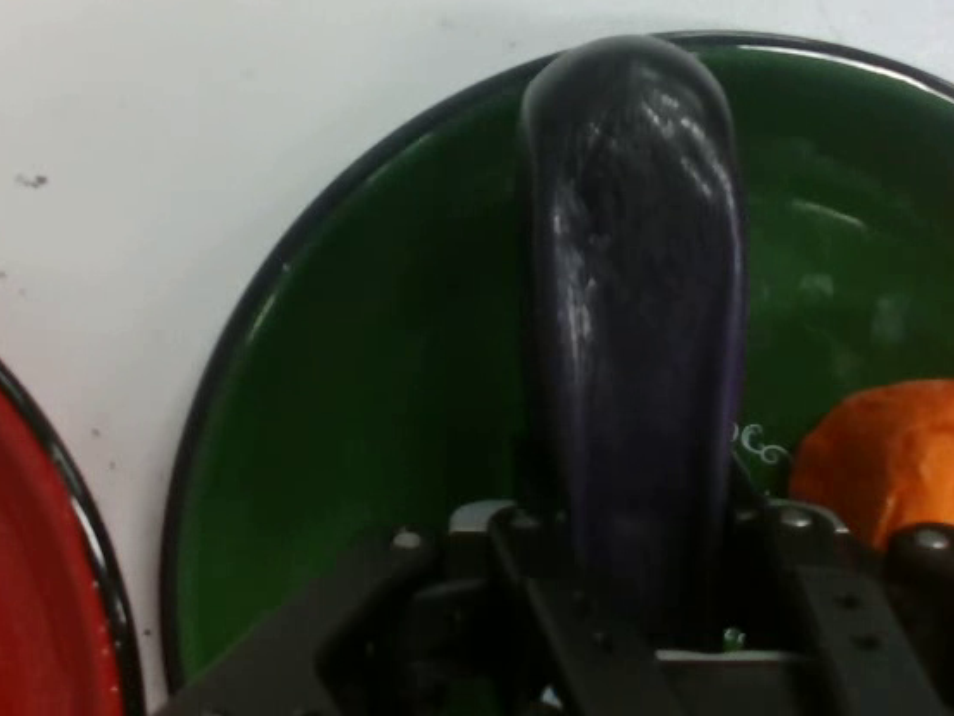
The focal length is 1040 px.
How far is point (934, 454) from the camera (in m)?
0.20
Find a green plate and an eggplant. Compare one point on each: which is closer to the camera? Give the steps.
Green plate: pixel (344, 406), depth ≈ 23.8 cm
Eggplant: pixel (637, 320), depth ≈ 15.4 cm
Depths: 15.4 < 23.8
Closer to the camera: eggplant
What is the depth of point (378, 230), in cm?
23.6
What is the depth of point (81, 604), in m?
0.22
